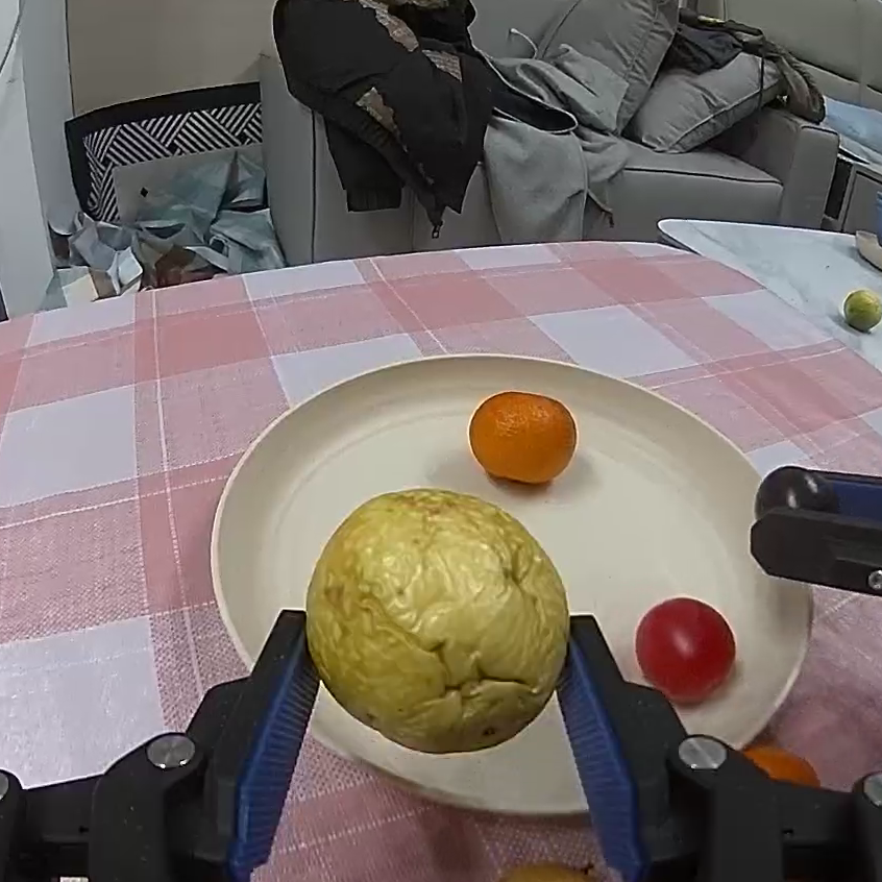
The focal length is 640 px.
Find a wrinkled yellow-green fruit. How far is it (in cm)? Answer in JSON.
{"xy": [439, 616], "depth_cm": 8.9}
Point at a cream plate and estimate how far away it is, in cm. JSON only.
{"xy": [340, 487], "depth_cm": 23.5}
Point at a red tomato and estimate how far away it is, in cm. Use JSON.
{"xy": [684, 647], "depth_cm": 16.2}
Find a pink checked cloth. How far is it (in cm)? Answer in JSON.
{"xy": [35, 487], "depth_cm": 23.3}
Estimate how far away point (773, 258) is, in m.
0.787
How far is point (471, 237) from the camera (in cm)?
110.0
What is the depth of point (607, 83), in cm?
121.3
